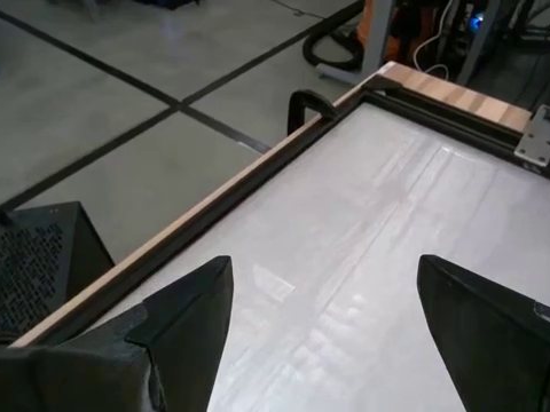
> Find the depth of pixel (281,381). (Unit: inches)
14.2 in.
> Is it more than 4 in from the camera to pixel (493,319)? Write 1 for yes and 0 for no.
0
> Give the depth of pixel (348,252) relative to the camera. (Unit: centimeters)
47.1 cm.
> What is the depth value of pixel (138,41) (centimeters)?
221.3 cm.
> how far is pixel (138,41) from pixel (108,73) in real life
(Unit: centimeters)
38.9 cm.
